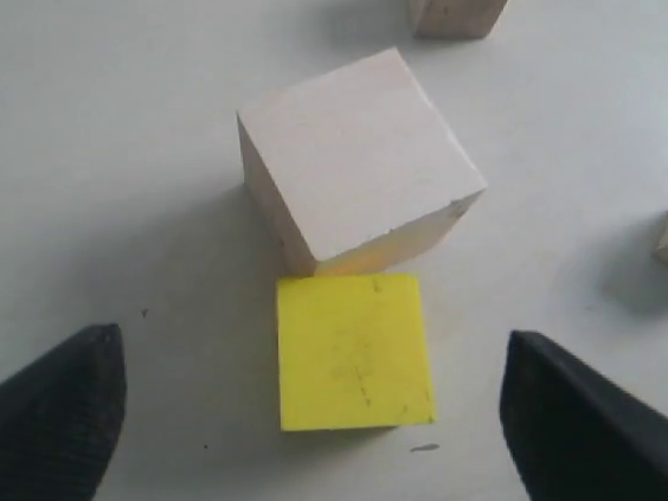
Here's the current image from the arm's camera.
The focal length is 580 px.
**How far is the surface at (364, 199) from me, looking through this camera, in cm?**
It's about 23.6 centimetres away.

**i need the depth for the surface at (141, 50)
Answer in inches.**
It's roughly 13.2 inches from the lens.

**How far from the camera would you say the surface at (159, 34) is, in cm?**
I'd say 34.2 centimetres.

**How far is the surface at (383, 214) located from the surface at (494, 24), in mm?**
About 207 millimetres, straight-line.

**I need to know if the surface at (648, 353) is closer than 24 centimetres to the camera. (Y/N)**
N.

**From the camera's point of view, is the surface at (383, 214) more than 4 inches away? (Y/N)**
Y.

